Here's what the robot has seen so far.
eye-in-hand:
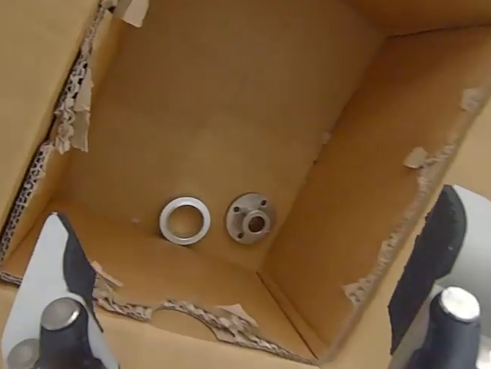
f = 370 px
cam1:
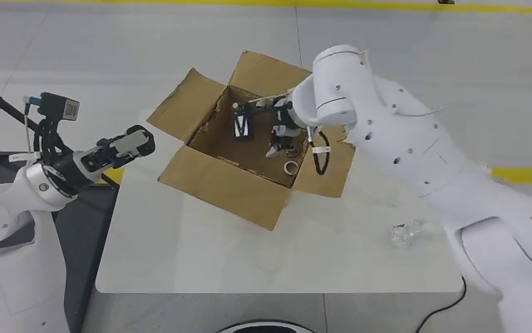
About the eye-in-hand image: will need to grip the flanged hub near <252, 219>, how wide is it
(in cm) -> 4.7cm.
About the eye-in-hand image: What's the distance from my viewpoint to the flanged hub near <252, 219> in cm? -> 38.2cm.
